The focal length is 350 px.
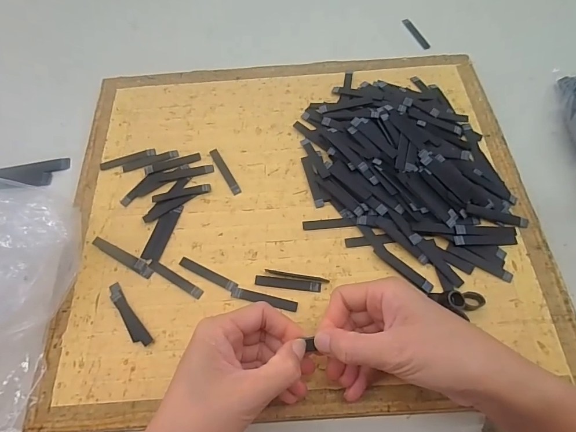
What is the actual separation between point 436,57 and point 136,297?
0.45 m

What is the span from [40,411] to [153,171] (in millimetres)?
235

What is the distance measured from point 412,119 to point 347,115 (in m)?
0.07

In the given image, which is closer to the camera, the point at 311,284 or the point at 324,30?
the point at 311,284

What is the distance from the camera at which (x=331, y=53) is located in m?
0.55

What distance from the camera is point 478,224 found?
34.3cm

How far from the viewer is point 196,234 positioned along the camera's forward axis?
1.151 feet

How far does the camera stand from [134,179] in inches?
14.93

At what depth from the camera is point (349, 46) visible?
53.7 centimetres

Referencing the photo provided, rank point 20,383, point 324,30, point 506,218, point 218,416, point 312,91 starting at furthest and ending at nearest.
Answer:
1. point 324,30
2. point 312,91
3. point 506,218
4. point 20,383
5. point 218,416

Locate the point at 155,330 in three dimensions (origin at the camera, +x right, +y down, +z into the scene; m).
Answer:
(-0.118, 0.101, 0.312)

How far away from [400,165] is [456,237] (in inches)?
3.45

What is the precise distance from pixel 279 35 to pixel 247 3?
0.07 metres

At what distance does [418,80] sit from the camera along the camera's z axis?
426 millimetres

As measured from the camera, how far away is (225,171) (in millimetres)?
379

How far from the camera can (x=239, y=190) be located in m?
0.37

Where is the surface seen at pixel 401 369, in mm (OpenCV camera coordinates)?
(72, 97, 222)

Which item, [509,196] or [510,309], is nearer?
[510,309]

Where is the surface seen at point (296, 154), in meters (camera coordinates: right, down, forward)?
(0.010, -0.068, 0.386)

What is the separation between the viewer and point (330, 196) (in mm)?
359

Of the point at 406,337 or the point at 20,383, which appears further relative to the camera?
the point at 20,383

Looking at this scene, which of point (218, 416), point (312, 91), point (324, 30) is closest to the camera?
point (218, 416)

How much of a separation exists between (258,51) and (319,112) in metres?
0.25
